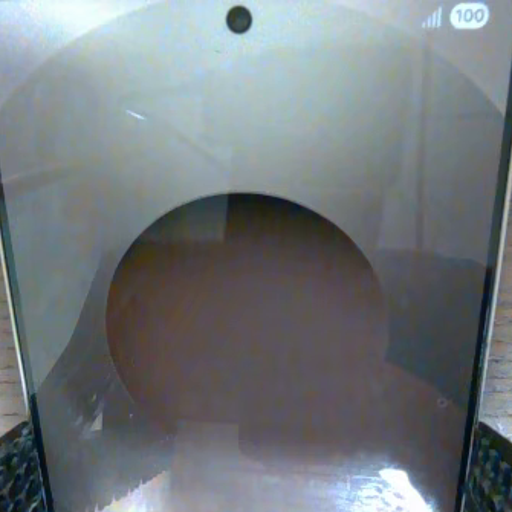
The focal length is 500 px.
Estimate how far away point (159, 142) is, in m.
0.077
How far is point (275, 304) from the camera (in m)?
0.084
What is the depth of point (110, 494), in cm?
9.5
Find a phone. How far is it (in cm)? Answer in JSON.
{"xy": [251, 150], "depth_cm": 7.6}
